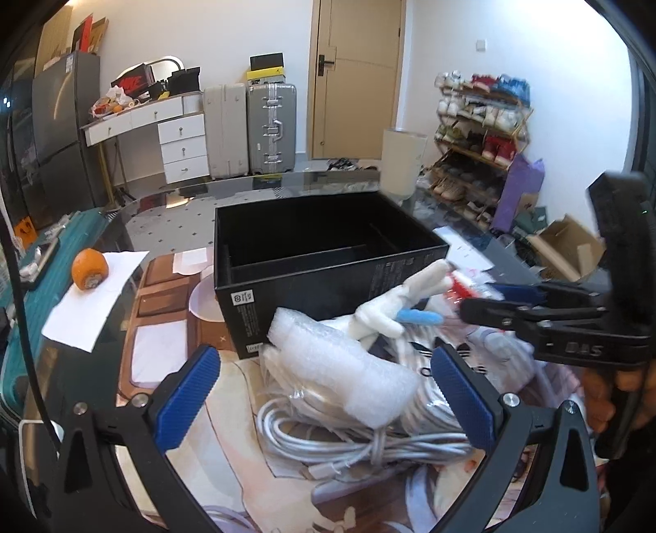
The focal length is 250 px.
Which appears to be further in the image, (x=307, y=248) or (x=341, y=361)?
(x=307, y=248)

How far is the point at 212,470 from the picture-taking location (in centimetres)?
10.8

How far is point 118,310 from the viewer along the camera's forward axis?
0.199 meters

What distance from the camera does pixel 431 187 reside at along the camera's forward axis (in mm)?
1787

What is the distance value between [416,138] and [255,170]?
61.71 inches

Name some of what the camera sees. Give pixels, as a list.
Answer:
- coiled white cable [360, 443]

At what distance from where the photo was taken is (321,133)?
2.104 metres

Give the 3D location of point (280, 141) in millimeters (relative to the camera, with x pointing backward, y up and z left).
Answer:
(-1590, 928, 326)

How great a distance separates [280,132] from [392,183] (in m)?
1.443

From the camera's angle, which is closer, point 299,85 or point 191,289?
point 191,289

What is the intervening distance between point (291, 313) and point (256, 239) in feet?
0.403

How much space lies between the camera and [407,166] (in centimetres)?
40.9

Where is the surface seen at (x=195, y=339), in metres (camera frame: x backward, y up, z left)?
(-0.186, -0.056, 0.109)

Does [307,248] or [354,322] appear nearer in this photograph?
[354,322]

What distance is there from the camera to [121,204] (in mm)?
1475

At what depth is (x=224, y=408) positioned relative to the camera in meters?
0.145

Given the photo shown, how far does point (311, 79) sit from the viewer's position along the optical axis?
1.729 meters

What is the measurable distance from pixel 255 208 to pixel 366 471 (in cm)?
23.3
